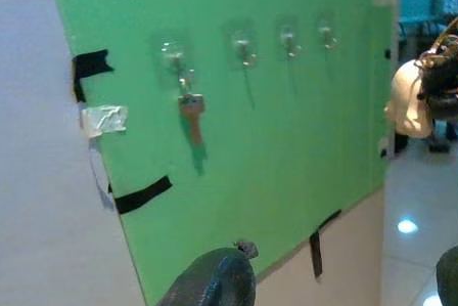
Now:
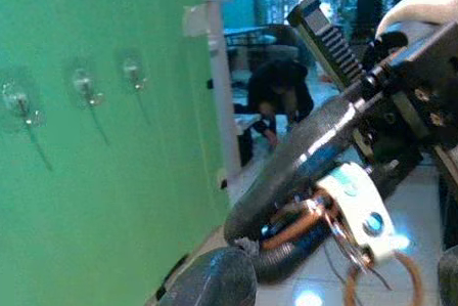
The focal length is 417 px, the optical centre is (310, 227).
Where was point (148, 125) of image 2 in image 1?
[331, 81]
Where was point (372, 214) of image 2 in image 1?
moved
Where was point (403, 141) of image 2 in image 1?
moved
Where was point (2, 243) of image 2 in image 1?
[212, 156]
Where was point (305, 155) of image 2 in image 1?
moved
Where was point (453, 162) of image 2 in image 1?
moved
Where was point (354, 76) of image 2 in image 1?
moved
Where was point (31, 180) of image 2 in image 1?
[239, 109]
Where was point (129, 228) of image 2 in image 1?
[300, 172]
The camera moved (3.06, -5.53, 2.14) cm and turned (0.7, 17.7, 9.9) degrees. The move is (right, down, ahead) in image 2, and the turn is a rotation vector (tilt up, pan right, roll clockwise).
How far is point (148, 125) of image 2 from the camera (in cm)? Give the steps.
Same point in image 1: (331, 81)
Lens distortion: small
Without the rotation = (331, 81) rotated by (-0.7, -17.7, -9.9) degrees = (174, 91)
Shift in y = 91 - 125 = -34 px
Pixels from centre = 91 - 227 = -136 px
Depth = (focal length * move down - pixels from centre * move ahead) / shift = (417 * (-5.53) - (-136) * 2.14) / (-34) = (-2306.01 - (-291.04)) / (-34) = -2014.97 / (-34) = 59.3 cm
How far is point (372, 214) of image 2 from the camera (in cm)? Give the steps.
Same point in image 1: it moved, so can't triangulate
Depth by eye: about 12.7 cm
